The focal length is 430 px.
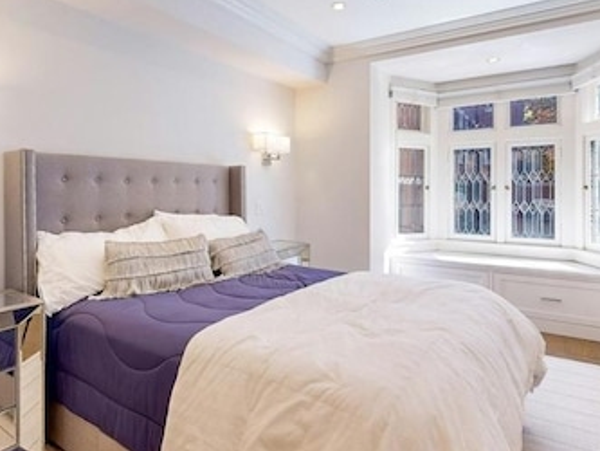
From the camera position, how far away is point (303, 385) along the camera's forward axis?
4.08 feet

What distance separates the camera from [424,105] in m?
4.72

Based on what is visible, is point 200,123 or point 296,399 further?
point 200,123

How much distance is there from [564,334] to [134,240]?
358cm

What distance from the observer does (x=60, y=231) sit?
2501 mm

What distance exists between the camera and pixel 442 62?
3891 mm

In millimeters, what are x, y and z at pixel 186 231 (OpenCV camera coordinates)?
(-729, 25, 2855)

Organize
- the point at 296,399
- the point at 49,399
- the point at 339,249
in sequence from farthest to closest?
the point at 339,249, the point at 49,399, the point at 296,399

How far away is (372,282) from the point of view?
2.27 metres

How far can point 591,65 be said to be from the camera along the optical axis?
3.62 meters

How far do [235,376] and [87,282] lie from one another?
1263 millimetres

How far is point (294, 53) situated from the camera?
3715mm

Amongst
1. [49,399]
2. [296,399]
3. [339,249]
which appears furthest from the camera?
[339,249]

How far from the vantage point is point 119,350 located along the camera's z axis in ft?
5.81

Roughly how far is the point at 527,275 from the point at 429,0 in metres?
2.52

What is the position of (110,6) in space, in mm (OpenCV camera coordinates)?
(-1106, -1298, 2485)

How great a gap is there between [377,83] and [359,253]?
1632 mm

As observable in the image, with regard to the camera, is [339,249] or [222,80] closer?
[222,80]

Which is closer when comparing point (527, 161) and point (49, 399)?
point (49, 399)

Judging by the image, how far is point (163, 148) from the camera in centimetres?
314

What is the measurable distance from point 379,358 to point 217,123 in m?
2.71

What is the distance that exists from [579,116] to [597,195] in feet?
2.58

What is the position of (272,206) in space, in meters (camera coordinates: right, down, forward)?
(-0.25, -0.20, 4.17)
